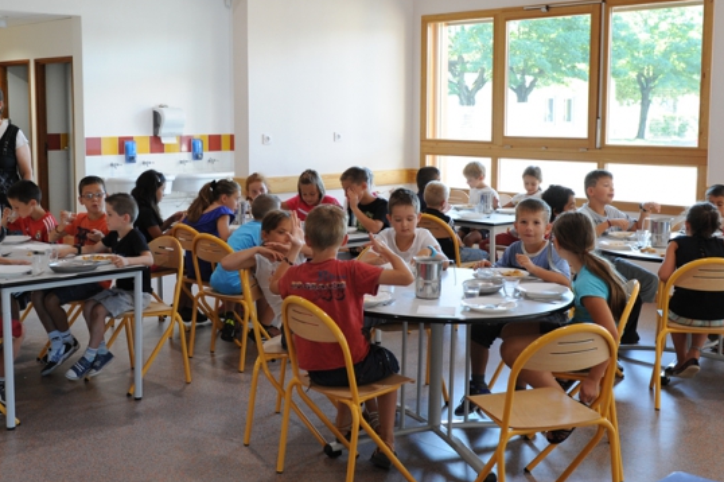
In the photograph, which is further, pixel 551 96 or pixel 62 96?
pixel 62 96

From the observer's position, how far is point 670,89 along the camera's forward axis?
7498 mm

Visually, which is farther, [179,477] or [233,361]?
[233,361]

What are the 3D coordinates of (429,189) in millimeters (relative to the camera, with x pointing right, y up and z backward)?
(463, 356, -5952)

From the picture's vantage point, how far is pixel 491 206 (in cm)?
673

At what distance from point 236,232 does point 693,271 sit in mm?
2416

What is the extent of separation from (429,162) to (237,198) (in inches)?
160

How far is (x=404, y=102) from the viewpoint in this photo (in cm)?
926

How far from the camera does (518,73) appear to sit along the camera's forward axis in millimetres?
8542

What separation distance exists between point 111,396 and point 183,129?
19.9 ft

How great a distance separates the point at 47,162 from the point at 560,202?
688 centimetres

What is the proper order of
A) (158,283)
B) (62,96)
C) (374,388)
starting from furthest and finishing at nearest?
(62,96)
(158,283)
(374,388)

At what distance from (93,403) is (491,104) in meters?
5.61

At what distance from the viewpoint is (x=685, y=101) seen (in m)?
7.44

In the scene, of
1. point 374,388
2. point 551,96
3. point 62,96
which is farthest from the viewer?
point 62,96

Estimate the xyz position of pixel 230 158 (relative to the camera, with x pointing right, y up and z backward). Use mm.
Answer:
(-1649, 1040, -10786)

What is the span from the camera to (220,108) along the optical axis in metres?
10.5

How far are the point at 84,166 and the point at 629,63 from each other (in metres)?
5.68

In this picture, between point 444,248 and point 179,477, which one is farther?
point 444,248

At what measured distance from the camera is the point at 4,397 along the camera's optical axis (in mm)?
4229

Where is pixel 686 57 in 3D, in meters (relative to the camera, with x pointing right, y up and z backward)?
(2.74, 1.55, -7.40)

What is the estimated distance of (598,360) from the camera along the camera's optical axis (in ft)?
9.77

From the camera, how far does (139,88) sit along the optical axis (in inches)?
383
